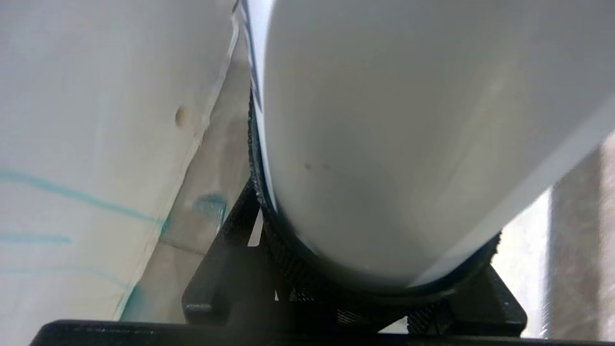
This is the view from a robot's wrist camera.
Operator: How far does the camera sit from pixel 564,206? Use inches.
Robot: 10
Operator: Does the gap between the lens and pixel 610,196 exceed 6.3 inches? Return a boolean.
Robot: true
Operator: depth of pixel 568,319
Use inches.
Robot: 9
Operator: I need to know: is pixel 529,290 over 20 inches from the camera? Return a boolean.
Robot: false
Operator: I'd like to know the distance between pixel 564,206 and pixel 603,295. Use inches.
Robot: 3
